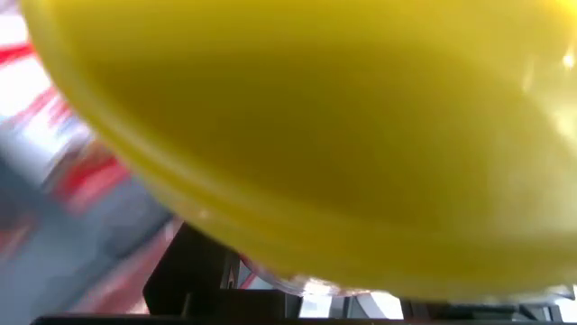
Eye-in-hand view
In camera coordinates, the spot at [19, 256] has a depth of 8.6 inches.
The estimated depth of the spot at [132, 269] from the camera is 9.4 inches.
The spot at [132, 269] and the spot at [23, 246] sit about 3.1 inches from each other.
The distance from the camera to the spot at [88, 280] comes out to 8.7 inches.
The camera is separated from the spot at [45, 239] by 9.0 inches.
The distance from the camera to the spot at [77, 272] is 8.8 inches.
Measured from the camera, the spot at [23, 246] is 8.7 inches away.
